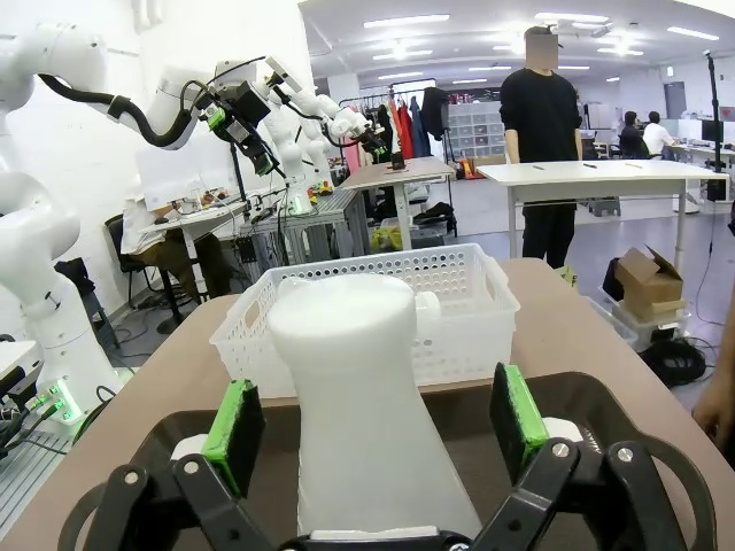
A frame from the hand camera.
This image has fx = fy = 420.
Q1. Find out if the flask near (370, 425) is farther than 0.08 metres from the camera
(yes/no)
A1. Yes.

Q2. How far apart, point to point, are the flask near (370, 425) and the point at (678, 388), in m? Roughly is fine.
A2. 1.86 metres.

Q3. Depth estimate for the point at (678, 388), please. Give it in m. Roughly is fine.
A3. 1.36 metres.

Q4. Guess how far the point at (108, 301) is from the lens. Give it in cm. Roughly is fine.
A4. 312 centimetres.

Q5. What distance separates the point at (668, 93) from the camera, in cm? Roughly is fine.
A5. 454 centimetres.

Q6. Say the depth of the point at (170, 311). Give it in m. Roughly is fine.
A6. 3.32 metres.

